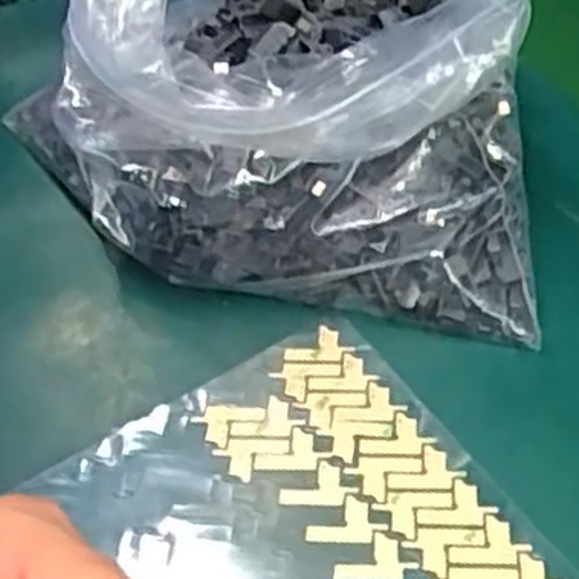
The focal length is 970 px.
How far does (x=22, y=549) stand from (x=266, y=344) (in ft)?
0.65

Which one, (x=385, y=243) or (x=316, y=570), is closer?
(x=316, y=570)

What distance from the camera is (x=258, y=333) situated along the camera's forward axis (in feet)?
1.27

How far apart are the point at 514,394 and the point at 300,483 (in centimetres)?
8.8

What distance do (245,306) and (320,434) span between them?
2.66 inches

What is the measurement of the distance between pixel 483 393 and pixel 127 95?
172mm

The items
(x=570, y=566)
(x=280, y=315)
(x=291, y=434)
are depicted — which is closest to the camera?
(x=570, y=566)

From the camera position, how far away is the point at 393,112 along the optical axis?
350 millimetres

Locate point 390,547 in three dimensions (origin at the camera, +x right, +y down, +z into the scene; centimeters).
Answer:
(3.3, 8.5, 32.2)

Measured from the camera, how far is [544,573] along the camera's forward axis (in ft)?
1.02

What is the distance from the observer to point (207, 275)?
392 millimetres

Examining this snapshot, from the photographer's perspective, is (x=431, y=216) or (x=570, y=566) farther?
(x=431, y=216)

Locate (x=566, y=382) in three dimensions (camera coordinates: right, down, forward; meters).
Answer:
(0.104, 0.035, 0.360)

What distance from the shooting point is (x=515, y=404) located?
1.179ft

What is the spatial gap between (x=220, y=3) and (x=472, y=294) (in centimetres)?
17.1

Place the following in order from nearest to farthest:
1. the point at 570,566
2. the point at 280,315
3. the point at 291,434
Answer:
the point at 570,566 → the point at 291,434 → the point at 280,315

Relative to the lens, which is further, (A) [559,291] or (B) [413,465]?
(A) [559,291]

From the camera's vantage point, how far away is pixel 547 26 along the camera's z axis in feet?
1.90

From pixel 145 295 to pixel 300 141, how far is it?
98 millimetres

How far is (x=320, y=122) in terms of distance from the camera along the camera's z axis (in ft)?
1.12

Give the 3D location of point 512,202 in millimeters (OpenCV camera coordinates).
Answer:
(91, -35, 390)

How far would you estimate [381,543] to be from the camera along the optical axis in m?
0.32

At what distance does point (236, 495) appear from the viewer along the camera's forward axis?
1.113 ft
